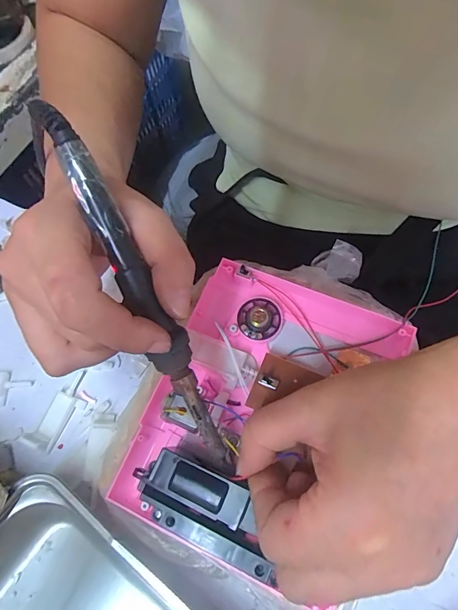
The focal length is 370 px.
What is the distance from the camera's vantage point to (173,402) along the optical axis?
221 millimetres

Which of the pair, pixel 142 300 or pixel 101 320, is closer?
pixel 101 320

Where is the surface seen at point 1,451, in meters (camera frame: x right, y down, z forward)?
(-0.155, 0.100, 0.254)

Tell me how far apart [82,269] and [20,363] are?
0.18 meters

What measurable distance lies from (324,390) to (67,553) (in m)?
0.20

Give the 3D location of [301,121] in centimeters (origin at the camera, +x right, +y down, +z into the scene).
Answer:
(4.2, -10.6, 21.6)

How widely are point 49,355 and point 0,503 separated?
0.322ft

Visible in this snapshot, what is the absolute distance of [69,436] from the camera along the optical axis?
0.27m

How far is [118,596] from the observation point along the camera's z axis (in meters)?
0.23

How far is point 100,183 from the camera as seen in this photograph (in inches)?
6.64

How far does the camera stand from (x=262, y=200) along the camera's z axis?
36.9cm

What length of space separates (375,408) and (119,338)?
0.11 metres

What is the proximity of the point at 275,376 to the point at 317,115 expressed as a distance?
0.498 feet

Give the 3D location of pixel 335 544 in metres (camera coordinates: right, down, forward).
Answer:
(0.038, 0.086, 0.134)

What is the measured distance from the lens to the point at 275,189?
1.178 feet

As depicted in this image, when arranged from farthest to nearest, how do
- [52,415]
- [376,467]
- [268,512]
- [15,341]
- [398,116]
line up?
[15,341] > [52,415] > [398,116] > [268,512] > [376,467]

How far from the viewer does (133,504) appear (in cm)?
21.2

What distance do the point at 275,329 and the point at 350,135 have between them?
0.12 m

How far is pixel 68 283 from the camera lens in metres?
0.15

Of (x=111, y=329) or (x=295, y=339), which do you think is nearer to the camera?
(x=111, y=329)

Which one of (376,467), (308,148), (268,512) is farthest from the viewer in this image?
(308,148)

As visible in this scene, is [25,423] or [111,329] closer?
[111,329]

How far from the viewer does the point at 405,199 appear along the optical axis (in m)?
0.23
